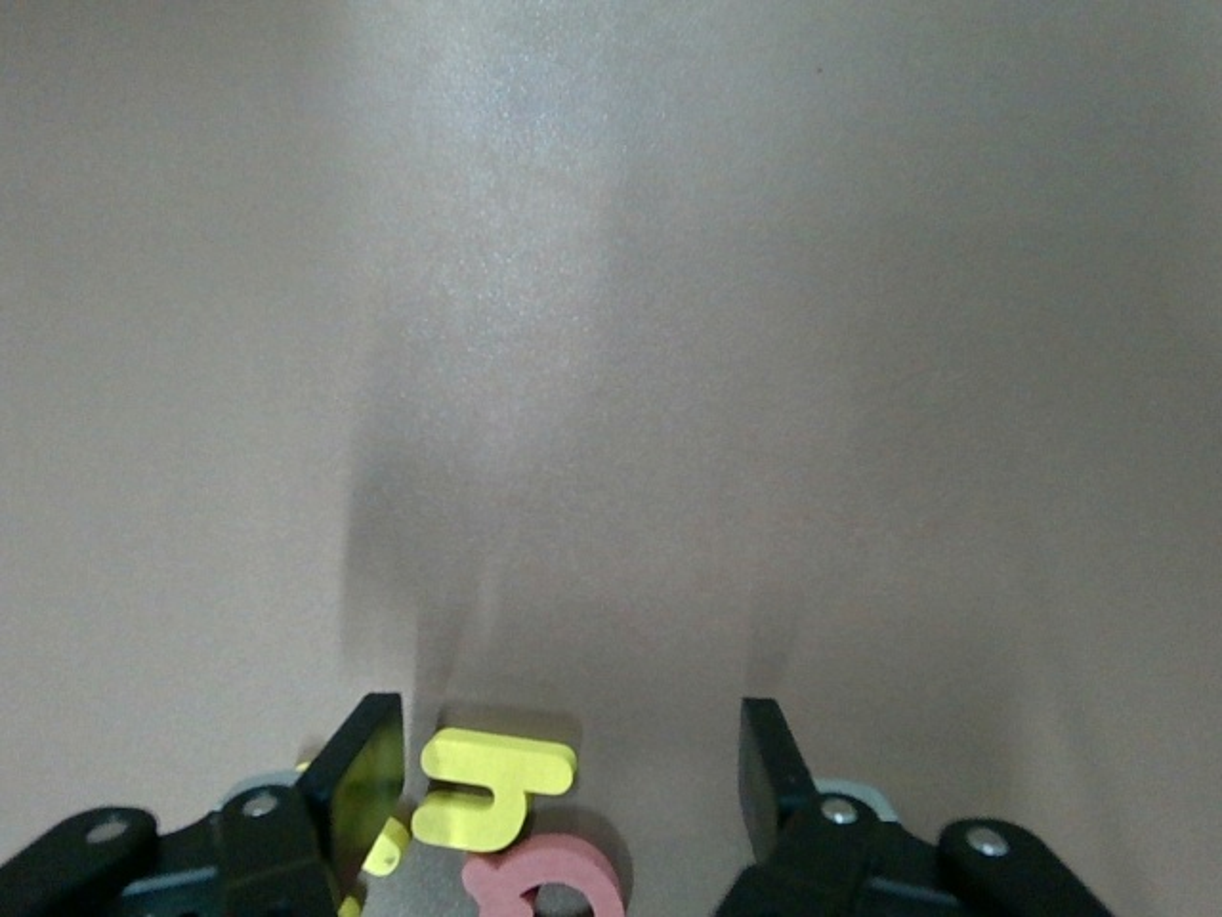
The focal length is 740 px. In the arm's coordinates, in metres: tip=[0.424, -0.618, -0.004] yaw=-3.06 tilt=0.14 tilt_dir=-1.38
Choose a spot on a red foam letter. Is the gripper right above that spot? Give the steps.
Red foam letter: at (545, 885)
Spot straight below the gripper: (570, 746)
Gap right in the image ≈ -0.007 m
Gap up in the image ≈ -0.034 m
Image right, in the arm's axes = (cos(yaw), sin(yaw)) = (cos(-3.06), sin(-3.06)) = (-0.997, -0.082)
Image up, in the arm's axes = (-sin(yaw), cos(yaw)) = (0.082, -0.997)
Move = gap right · image right + gap up · image up = -0.007 · (-0.997, -0.082) + (-0.034) · (0.082, -0.997) = (0.004, 0.034) m
New position = tip + move = (0.424, -0.618) + (0.004, 0.034) = (0.428, -0.584) m
Distance to move = √(0.004² + 0.034²) = 0.034 m
Lined up (within 0.02 m)? 0.034 ≥ 0.02, so no
